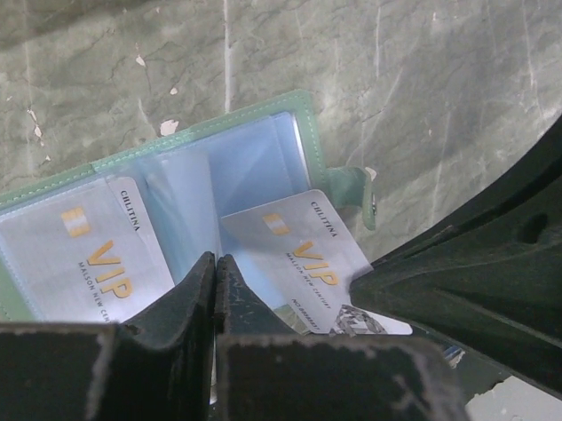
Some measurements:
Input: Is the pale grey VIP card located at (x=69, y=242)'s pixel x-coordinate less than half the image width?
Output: yes
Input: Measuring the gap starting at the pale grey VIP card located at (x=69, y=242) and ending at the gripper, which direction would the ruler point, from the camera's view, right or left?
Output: right
